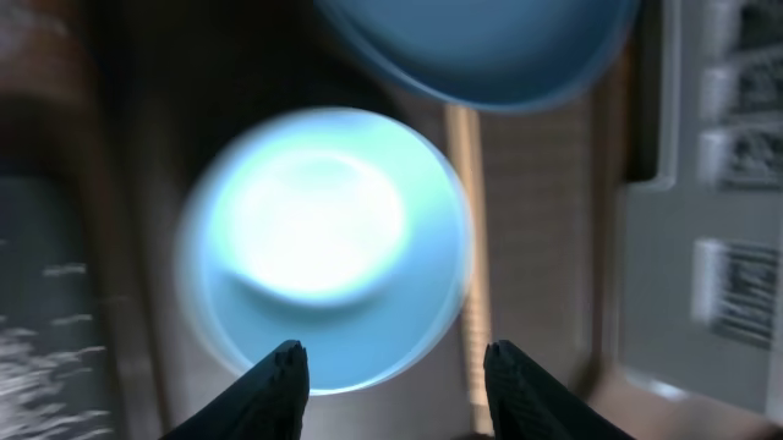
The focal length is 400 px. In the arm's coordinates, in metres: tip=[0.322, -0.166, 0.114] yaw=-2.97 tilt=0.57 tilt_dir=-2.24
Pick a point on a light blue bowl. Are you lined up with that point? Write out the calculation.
Light blue bowl: at (368, 311)
Spot straight below the gripper: (291, 268)
Offset right in the picture: about 0.039 m
Offset up in the picture: about -0.025 m
Picture right, in the arm's axes = (cos(yaw), sin(yaw)) = (cos(-2.97), sin(-2.97)) = (-0.985, -0.171)
Picture up, in the arm's axes = (-sin(yaw), cos(yaw)) = (0.171, -0.985)
Move = offset right * picture right + offset up * picture up = 0.039 * (-0.985, -0.171) + (-0.025) * (0.171, -0.985) = (-0.043, 0.018) m
Target = tip + move = (0.322, -0.166) + (-0.043, 0.018) = (0.279, -0.148) m
Length of the move = sqrt((-0.043)^2 + 0.018^2) = 0.047 m
Lined up (within 0.02 m)? 0.047 >= 0.02, so no
